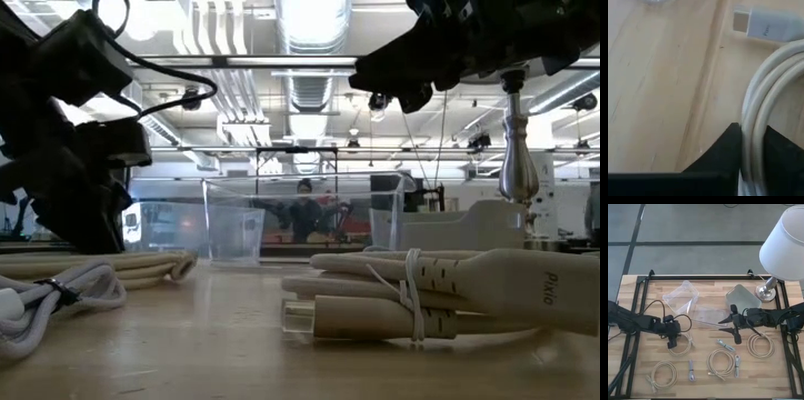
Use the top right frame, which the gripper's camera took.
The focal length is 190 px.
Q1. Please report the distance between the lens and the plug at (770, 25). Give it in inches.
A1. 4.0

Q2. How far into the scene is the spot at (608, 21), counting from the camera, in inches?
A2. 4.8

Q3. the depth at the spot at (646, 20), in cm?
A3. 12.0

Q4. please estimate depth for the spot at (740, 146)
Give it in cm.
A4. 8.5

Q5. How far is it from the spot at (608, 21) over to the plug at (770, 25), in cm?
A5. 9.4

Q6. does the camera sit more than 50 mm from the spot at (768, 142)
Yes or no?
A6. yes

